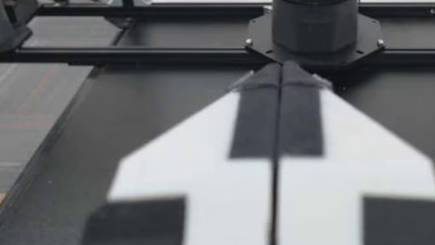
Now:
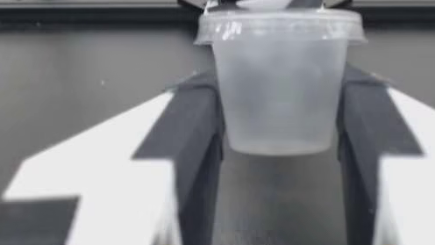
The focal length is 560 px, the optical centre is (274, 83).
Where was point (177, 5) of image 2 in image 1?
[245, 51]
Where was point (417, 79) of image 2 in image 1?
[434, 117]
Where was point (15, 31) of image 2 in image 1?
[121, 72]
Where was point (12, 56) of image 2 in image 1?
[124, 94]
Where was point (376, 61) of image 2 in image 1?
[403, 101]
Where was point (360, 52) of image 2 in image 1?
[390, 93]
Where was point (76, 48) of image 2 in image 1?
[170, 88]
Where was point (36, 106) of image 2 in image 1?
[149, 135]
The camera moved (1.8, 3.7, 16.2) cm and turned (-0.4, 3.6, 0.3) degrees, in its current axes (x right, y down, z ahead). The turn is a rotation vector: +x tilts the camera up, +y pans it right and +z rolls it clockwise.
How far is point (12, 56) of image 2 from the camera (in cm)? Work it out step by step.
In image 1: (124, 94)
Lens distortion: small
Without the rotation = (124, 94) rotated by (0.4, -3.6, -0.3) degrees = (86, 91)
Shift in x = 86 − 12 = 74 px
Pixels from centre = 86 − 274 = -188 px
Depth = (focal length × move right − pixels from centre × move ahead) ÷ shift = (560 × 1.8 − (-188) × 16.2) ÷ 74 = (1008 − (-3045.6)) ÷ 74 = 4053.6 ÷ 74 = 54.8 cm
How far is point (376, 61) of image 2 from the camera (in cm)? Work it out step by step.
In image 1: (403, 101)
Lens distortion: small
Without the rotation = (403, 101) rotated by (0.4, -3.6, -0.3) degrees = (366, 96)
Shift in y = 96 − 61 = 35 px
Pixels from centre = 96 − 83 = 13 px
Depth = (focal length × move down − pixels from centre × move ahead) ÷ shift = (560 × 3.7 − 13 × 16.2) ÷ 35 = (2072 − 210.6) ÷ 35 = 1861.4 ÷ 35 = 53.2 cm
